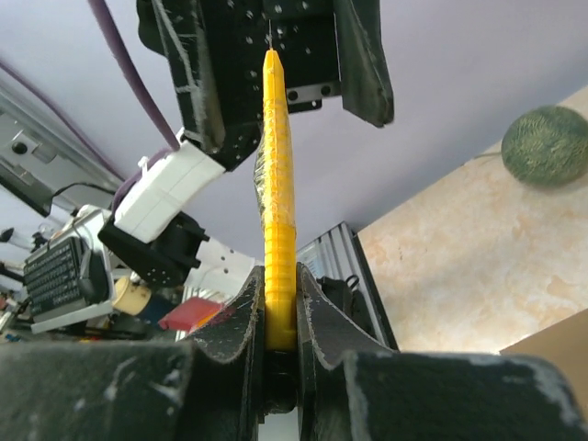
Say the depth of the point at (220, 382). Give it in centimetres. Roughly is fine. Estimated at 4 cm.
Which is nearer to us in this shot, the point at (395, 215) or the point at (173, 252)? the point at (173, 252)
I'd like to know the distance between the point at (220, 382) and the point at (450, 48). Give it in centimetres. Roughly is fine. Approximately 76 cm.
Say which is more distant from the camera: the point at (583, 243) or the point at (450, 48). The point at (450, 48), it's more distant.
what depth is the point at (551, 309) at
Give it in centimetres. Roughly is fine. Roughly 48 cm from the viewpoint.
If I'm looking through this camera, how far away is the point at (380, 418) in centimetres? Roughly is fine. Somewhere near 3 cm.
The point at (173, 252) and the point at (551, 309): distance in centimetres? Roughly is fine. Approximately 51 cm.
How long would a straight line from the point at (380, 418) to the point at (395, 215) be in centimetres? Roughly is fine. ~78 cm
